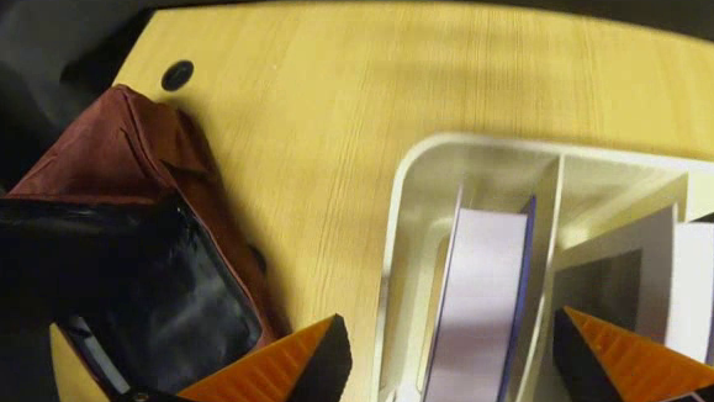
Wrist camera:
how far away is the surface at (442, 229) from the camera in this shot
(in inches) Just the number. 14.6
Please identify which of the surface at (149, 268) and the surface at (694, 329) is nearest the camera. surface at (694, 329)
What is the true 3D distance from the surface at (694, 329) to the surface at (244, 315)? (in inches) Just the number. 13.1
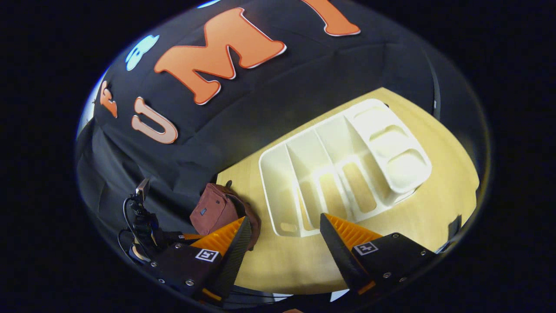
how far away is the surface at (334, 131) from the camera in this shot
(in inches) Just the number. 12.7
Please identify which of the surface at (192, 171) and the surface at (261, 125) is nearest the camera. surface at (261, 125)
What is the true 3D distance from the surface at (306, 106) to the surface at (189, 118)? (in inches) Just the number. 18.8
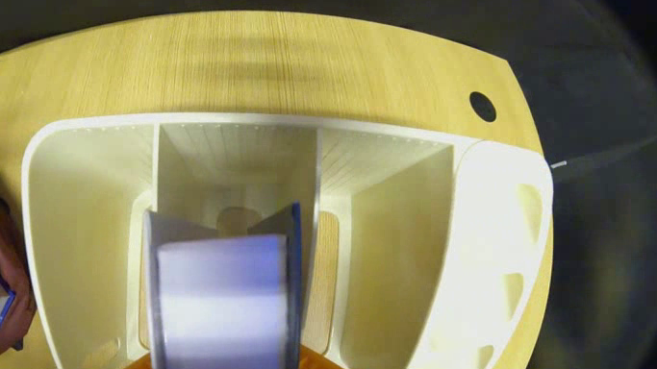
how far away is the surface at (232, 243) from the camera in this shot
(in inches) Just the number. 2.8
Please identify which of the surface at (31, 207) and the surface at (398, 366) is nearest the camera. surface at (31, 207)
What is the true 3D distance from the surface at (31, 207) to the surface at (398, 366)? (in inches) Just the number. 10.7
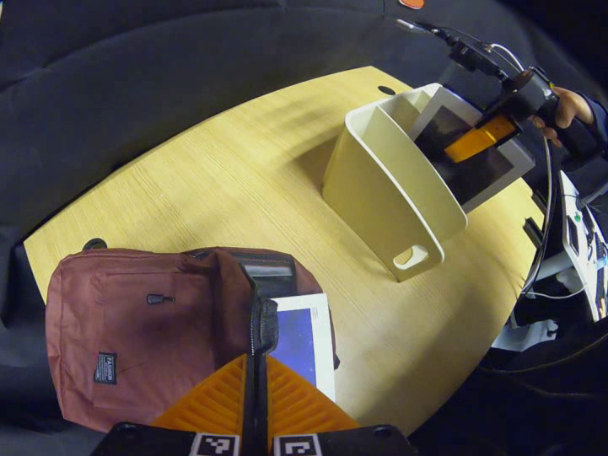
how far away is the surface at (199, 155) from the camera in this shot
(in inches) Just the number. 20.6
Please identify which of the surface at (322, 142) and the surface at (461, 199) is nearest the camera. surface at (461, 199)
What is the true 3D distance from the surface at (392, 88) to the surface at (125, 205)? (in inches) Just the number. 34.8
